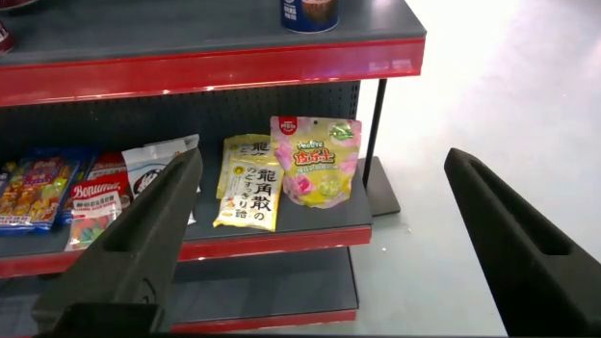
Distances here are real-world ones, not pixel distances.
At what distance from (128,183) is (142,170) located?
39 millimetres

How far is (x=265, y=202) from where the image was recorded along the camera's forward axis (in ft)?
2.256

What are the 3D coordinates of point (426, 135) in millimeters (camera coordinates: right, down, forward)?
(616, -163, 1552)

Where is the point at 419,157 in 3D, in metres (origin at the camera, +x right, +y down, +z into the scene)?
(0.553, -0.052, 1.469)

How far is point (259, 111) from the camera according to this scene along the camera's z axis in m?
0.798

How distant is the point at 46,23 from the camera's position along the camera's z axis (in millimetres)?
389

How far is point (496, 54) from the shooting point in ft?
6.320

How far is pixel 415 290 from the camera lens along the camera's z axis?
1.106 meters

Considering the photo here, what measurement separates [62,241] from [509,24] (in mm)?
2626

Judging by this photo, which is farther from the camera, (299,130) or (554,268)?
(299,130)

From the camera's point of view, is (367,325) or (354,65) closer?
(354,65)

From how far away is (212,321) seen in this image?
0.946 metres

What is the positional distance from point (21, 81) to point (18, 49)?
44 millimetres

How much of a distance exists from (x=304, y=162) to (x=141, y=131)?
0.455 meters

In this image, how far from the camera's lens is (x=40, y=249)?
25.58 inches

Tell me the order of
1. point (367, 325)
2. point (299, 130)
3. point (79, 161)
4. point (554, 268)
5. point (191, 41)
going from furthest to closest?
point (367, 325)
point (79, 161)
point (299, 130)
point (191, 41)
point (554, 268)

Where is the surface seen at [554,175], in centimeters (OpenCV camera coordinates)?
(112.2, 2.9, 140.3)

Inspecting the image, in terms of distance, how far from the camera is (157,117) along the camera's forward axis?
30.70 inches

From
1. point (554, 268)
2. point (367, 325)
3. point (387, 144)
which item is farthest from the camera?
point (387, 144)

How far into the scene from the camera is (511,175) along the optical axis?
1405 millimetres

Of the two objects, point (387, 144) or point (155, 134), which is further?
point (387, 144)

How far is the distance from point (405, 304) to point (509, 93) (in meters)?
1.337

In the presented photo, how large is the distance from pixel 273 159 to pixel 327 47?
0.450m
